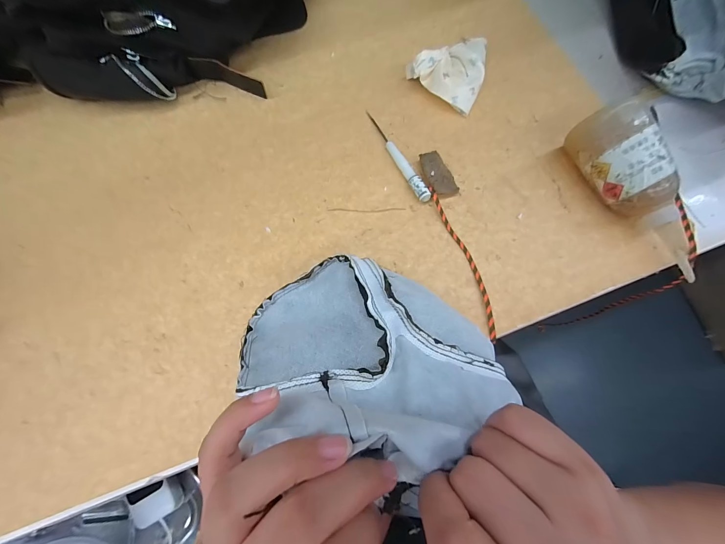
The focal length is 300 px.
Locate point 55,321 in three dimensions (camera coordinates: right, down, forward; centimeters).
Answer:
(-30.1, 4.9, 29.8)

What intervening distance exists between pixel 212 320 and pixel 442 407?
0.23 meters

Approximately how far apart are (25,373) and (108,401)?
8.5 centimetres

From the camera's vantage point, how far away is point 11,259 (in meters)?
0.32

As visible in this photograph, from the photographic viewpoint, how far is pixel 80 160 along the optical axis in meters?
0.34

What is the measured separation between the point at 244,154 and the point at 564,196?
34.9cm

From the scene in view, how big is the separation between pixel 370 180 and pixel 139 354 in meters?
0.28

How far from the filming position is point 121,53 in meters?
0.32

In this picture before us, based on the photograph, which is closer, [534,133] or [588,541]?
[588,541]

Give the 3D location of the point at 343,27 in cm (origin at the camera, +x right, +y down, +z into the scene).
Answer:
(-2.4, -31.3, 39.0)

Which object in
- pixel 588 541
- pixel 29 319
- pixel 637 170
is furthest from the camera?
pixel 29 319

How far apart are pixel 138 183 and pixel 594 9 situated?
60.2cm

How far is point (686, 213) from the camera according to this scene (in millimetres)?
306

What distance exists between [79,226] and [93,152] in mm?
87

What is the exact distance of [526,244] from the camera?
304 millimetres

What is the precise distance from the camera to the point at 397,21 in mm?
393

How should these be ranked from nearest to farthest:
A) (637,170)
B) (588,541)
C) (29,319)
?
(588,541)
(637,170)
(29,319)

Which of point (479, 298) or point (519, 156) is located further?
point (519, 156)

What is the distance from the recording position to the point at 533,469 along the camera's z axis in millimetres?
128

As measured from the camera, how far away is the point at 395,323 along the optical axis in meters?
0.20

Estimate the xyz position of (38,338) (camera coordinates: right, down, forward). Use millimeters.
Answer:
(-310, 64, 292)

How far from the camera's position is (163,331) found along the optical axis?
28.9 cm
